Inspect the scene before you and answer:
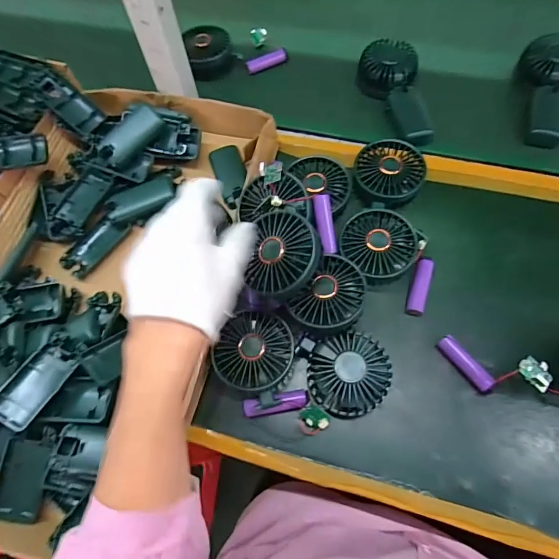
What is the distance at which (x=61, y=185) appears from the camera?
52.7cm

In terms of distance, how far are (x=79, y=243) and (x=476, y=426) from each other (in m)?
0.510

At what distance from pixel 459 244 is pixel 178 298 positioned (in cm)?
37.3

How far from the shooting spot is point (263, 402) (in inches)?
15.98

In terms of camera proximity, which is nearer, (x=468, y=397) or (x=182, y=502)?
(x=182, y=502)

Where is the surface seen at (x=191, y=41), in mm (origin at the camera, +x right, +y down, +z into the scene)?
(-140, -378, 627)

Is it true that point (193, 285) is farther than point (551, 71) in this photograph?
No

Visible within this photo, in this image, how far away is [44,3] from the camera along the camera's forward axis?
1.058 metres

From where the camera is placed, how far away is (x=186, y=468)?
0.320 metres

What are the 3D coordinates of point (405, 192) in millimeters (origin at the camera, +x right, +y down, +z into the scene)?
(152, -105, 474)

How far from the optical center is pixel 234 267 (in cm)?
29.5

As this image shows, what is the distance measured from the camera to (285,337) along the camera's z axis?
42.9 centimetres

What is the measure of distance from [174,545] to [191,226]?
22.6cm

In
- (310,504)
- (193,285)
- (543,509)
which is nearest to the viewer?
(193,285)

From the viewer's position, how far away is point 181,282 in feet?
0.912

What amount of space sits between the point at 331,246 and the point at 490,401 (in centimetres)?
23.2

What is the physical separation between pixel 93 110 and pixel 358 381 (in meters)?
0.496

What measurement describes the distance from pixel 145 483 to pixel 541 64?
69.9 centimetres

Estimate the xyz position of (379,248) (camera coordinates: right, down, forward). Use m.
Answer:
(0.114, -0.036, 0.449)

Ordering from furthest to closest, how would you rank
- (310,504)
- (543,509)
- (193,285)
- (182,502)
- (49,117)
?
(49,117) > (310,504) > (543,509) > (182,502) > (193,285)

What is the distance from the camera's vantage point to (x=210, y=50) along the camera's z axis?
629mm

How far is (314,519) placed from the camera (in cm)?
46.1

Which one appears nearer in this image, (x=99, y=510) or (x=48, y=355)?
(x=99, y=510)
